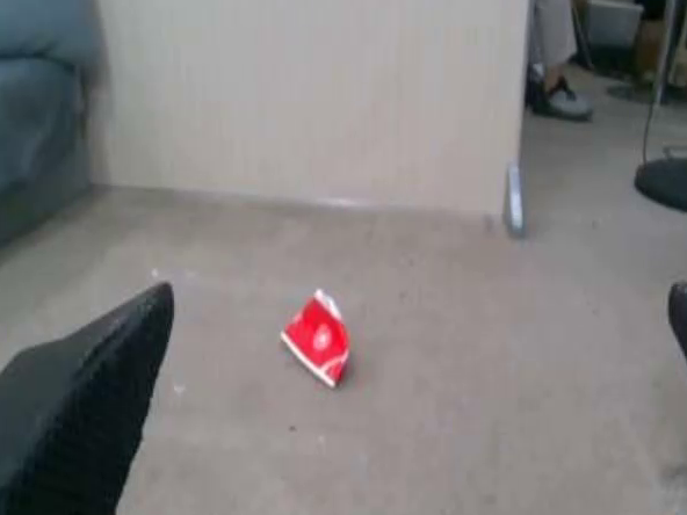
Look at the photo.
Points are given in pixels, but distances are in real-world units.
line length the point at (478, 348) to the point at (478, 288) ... 22.0 cm.
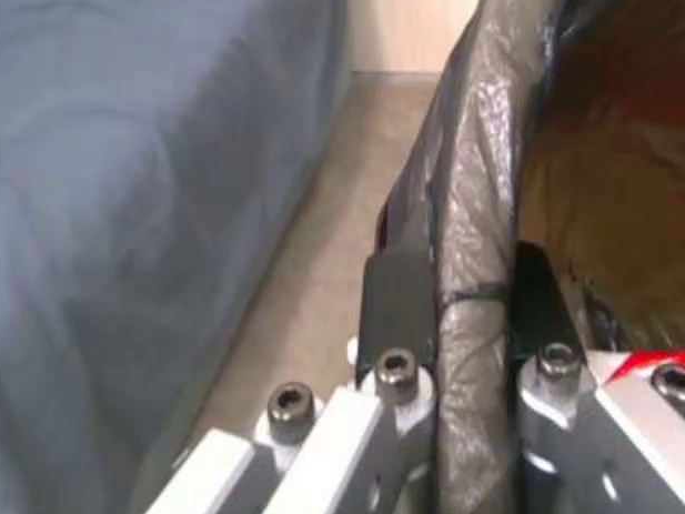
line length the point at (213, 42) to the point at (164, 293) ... 21.9 cm.
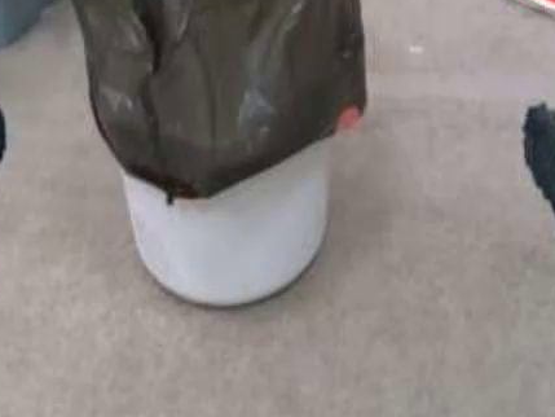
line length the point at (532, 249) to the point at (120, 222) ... 40.1 cm.
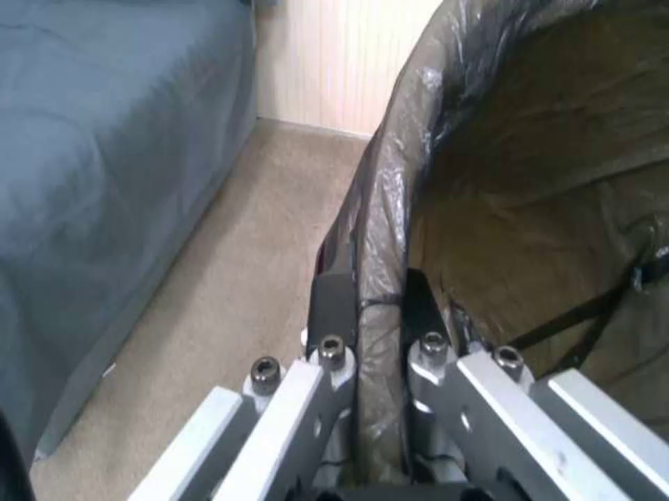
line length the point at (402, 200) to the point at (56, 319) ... 45.7 cm.
